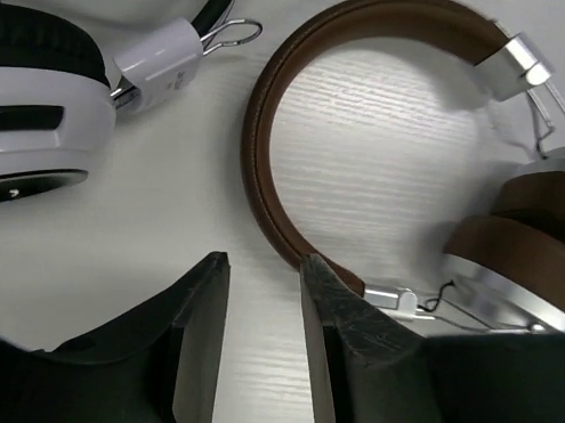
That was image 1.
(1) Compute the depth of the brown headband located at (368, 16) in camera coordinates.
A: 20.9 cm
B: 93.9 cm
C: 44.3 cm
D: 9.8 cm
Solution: A: 20.9 cm
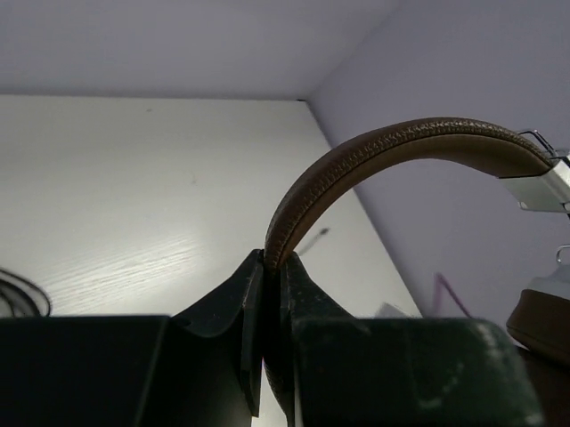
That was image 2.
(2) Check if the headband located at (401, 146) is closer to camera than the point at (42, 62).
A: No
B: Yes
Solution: B: Yes
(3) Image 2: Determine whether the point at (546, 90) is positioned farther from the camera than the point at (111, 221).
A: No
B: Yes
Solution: B: Yes
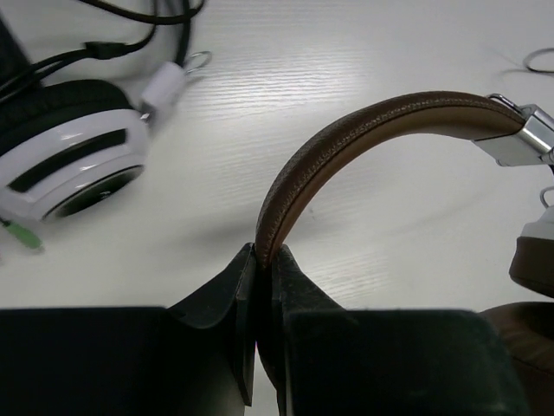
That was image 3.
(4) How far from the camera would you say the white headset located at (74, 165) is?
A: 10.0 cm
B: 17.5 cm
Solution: B: 17.5 cm
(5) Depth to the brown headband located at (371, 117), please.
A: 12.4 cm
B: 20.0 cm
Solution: A: 12.4 cm
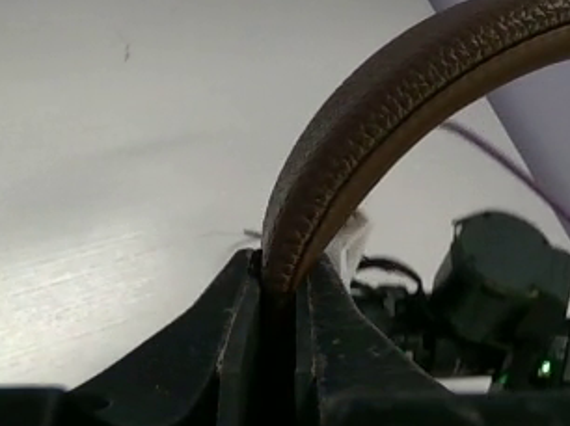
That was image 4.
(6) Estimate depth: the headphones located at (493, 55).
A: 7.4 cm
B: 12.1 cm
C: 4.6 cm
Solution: B: 12.1 cm
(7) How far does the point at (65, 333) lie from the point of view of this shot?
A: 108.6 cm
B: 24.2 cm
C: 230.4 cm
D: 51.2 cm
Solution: D: 51.2 cm
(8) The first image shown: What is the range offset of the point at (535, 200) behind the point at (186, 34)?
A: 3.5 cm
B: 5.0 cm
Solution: A: 3.5 cm
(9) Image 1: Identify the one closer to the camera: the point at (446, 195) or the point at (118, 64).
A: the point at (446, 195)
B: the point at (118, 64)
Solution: B: the point at (118, 64)
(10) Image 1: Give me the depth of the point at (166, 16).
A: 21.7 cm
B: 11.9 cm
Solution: A: 21.7 cm
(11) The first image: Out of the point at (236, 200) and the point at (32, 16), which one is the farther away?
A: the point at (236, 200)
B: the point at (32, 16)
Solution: A: the point at (236, 200)
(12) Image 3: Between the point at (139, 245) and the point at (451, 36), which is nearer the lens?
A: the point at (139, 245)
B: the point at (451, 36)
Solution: A: the point at (139, 245)
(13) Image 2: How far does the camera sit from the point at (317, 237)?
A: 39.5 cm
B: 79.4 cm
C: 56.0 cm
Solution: B: 79.4 cm
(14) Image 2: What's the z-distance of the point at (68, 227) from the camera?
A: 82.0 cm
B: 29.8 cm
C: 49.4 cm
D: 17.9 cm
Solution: C: 49.4 cm
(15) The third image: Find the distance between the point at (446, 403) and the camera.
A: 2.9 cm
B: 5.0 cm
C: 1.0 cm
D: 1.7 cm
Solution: A: 2.9 cm
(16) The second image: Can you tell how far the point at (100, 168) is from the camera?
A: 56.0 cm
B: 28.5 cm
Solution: A: 56.0 cm
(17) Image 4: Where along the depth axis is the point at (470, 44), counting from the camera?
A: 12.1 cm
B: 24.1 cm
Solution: A: 12.1 cm
